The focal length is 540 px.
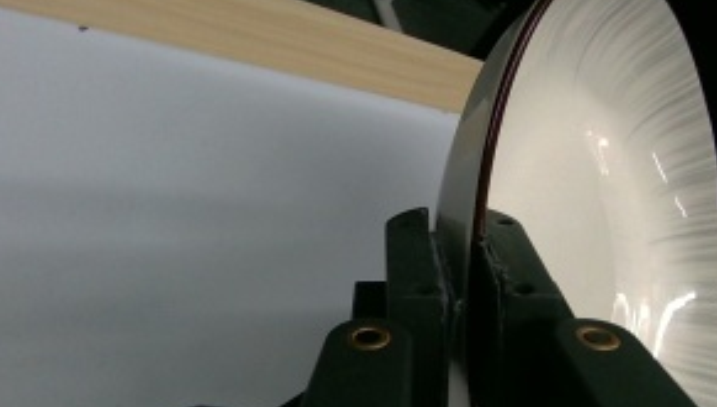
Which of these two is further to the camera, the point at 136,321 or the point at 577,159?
the point at 577,159

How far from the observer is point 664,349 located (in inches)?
7.95

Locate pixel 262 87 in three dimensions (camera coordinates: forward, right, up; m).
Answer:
(0.256, -0.045, 0.054)

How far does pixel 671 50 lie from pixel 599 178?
0.053 m

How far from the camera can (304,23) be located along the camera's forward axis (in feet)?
1.137

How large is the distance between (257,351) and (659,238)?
161 mm

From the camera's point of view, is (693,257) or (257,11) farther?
(257,11)

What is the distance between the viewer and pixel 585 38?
0.562ft

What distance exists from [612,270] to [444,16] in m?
1.934

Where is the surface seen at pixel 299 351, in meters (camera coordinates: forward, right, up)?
(0.190, -0.021, -0.053)

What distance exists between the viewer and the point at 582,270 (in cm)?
19.5

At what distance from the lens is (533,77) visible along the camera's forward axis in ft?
0.553

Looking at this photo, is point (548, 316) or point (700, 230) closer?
point (548, 316)

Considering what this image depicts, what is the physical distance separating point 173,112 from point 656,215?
7.81 inches

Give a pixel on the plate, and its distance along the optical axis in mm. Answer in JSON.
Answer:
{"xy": [607, 196], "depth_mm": 202}

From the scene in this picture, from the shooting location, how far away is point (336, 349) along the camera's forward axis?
2.75 inches

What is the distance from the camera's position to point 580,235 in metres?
0.196

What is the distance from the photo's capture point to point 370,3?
1780mm
